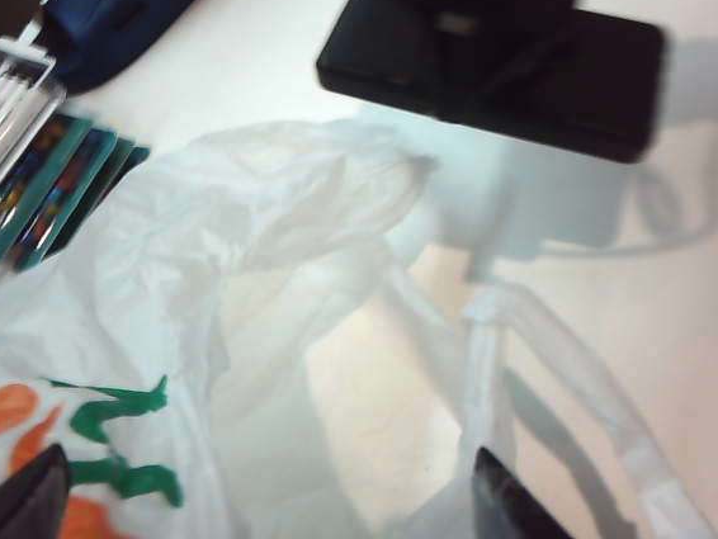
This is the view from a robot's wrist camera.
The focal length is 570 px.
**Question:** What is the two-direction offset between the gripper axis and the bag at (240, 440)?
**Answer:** 4.0 centimeters left, 18.3 centimeters down.

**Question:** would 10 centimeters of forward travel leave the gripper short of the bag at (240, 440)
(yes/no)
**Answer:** Yes.

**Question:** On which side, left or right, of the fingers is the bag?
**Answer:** left

